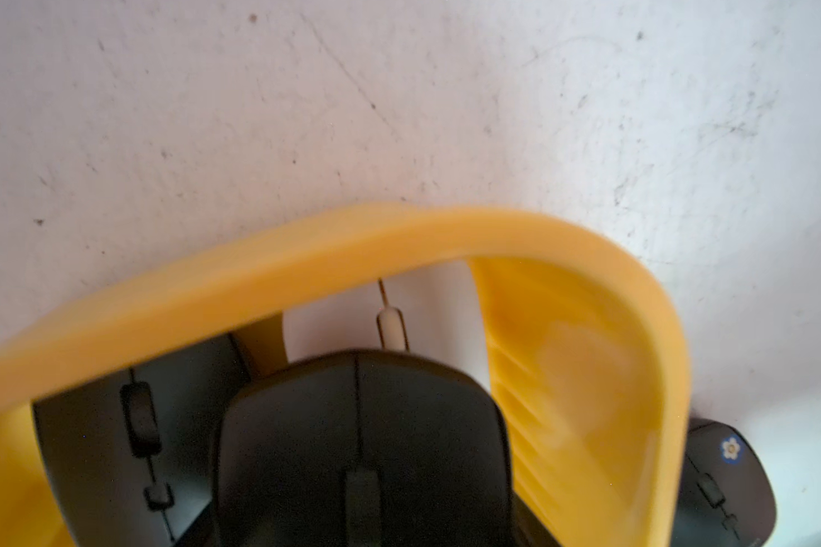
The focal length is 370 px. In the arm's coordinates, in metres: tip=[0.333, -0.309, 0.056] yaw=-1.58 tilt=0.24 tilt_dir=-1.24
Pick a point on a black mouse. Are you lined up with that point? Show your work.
Black mouse: pixel (725, 506)
Where the gripper would land: (364, 504)
Error right in the image ≈ 0.172 m
Error up in the image ≈ -0.066 m
Image right, in the arm's axes = (cos(yaw), sin(yaw)) = (cos(-1.58), sin(-1.58)) = (-0.009, -1.000)
Image up, in the arm's axes = (-sin(yaw), cos(yaw)) = (1.000, -0.009)
Move = error right · image right + error up · image up = 0.172 · (-0.009, -1.000) + (-0.066) · (1.000, -0.009) = (-0.068, -0.171) m
Target = tip + move = (0.333, -0.309) + (-0.068, -0.171) = (0.265, -0.480) m
Distance to move = √((-0.068)² + (-0.171)²) = 0.184 m
Lined up (within 0.02 m)? 0.184 ≥ 0.02, so no
